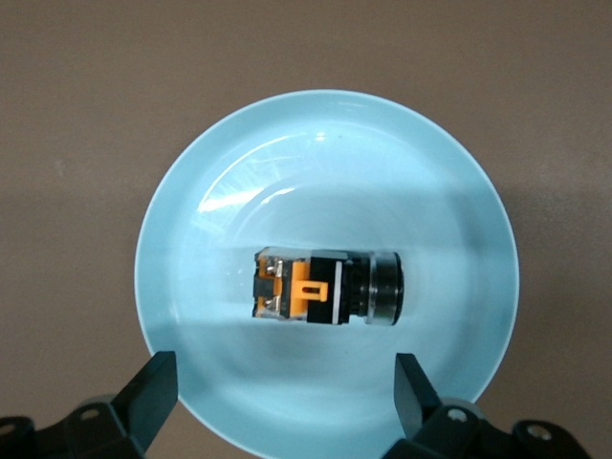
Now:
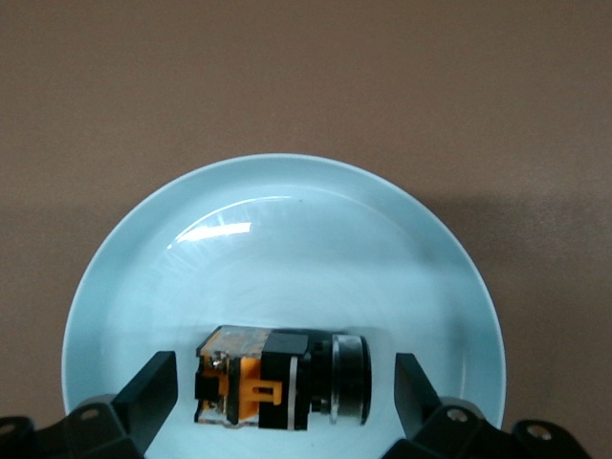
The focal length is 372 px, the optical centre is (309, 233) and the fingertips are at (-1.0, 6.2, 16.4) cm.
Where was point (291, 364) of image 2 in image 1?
[336, 266]
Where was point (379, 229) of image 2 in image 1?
[411, 162]
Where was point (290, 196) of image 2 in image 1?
[331, 132]
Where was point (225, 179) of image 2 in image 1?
[273, 115]
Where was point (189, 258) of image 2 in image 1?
[240, 187]
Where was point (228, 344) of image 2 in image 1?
[279, 253]
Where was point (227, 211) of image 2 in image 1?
[273, 145]
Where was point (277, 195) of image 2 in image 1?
[320, 130]
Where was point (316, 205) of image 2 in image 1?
[355, 140]
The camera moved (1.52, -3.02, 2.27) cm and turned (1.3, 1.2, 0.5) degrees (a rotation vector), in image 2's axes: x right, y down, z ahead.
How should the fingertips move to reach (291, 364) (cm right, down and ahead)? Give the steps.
Match in image 1: (336, 266)
Lens distortion: small
Corrected for the turn = (336, 266) rotated by (-1.3, -1.2, -0.5) degrees = (329, 274)
Parallax in y = 274 - 364 = -90 px
Pixels from centre = 274 - 233 = 41 px
Depth = (focal length * move down - pixels from centre * move ahead) / parallax = (372 * (-3.02) - 41 * 2.27) / (-90) = (-1123.44 - 93.07) / (-90) = -1216.51 / (-90) = 13.5 cm
Right of the camera = (x - centre x) * depth / focal length = (291 - 309) * 13.5 / 372 = -0.7 cm
Down from the camera = (y - centre y) * depth / focal length = (364 - 233) * 13.5 / 372 = 4.8 cm
From the fingertips = (right, down, depth) - fingertips = (-0.7, 4.8, 13.5) - (-1.0, 6.2, 16.4) = (0.3, -1.4, -2.9) cm
Between the fingers? maybe
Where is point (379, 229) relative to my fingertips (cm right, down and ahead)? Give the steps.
Match in image 1: (411, 162)
Lens distortion: small
Corrected for the turn = (411, 162) rotated by (-1.3, -1.2, -0.5) degrees = (402, 170)
Parallax in y = 170 - 229 = -59 px
Pixels from centre = 170 - 233 = -63 px
Depth = (focal length * move down - pixels from centre * move ahead) / parallax = (372 * (-3.02) - (-63) * 2.27) / (-59) = (-1123.44 - (-143.01)) / (-59) = -980.43 / (-59) = 16.6 cm
Right of the camera = (x - centre x) * depth / focal length = (379 - 309) * 16.6 / 372 = 3.1 cm
Down from the camera = (y - centre y) * depth / focal length = (229 - 233) * 16.6 / 372 = -0.2 cm
From the fingertips = (right, down, depth) - fingertips = (3.1, -0.2, 16.6) - (-1.0, 6.2, 16.4) = (4.1, -6.4, 0.2) cm
Between the fingers? no
